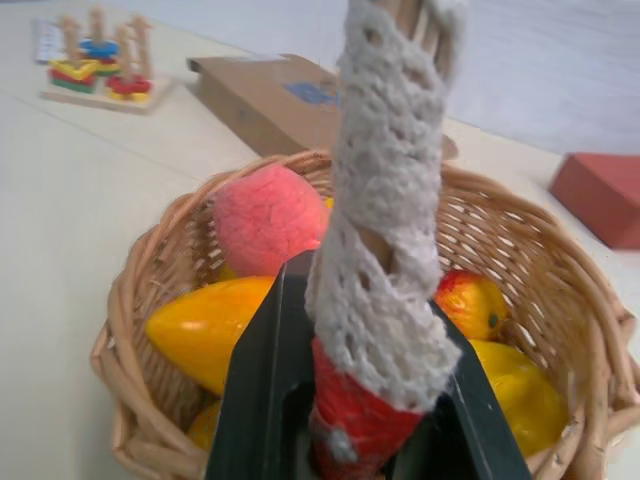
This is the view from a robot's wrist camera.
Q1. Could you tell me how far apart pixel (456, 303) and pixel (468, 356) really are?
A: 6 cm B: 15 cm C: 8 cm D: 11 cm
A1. B

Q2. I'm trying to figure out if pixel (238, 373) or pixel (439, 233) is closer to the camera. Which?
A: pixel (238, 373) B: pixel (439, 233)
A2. A

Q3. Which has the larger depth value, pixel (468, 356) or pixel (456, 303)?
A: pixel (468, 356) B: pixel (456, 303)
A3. B

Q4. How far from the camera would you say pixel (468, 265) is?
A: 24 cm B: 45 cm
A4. A

